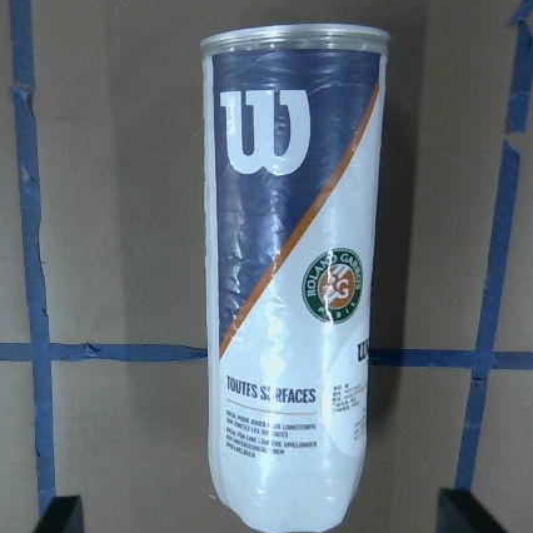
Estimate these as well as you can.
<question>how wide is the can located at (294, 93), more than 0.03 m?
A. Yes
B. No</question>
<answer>A</answer>
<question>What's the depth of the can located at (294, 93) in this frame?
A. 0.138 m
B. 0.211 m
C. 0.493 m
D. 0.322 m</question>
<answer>B</answer>
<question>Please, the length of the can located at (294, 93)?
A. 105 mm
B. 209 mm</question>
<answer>B</answer>
